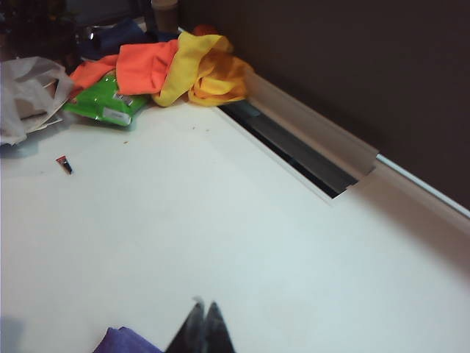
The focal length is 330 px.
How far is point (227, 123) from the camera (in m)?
0.716
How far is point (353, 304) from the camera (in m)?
0.438
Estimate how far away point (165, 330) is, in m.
0.415
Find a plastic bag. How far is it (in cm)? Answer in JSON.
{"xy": [25, 92], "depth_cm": 62.8}
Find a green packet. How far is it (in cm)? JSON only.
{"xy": [103, 104], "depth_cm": 67.6}
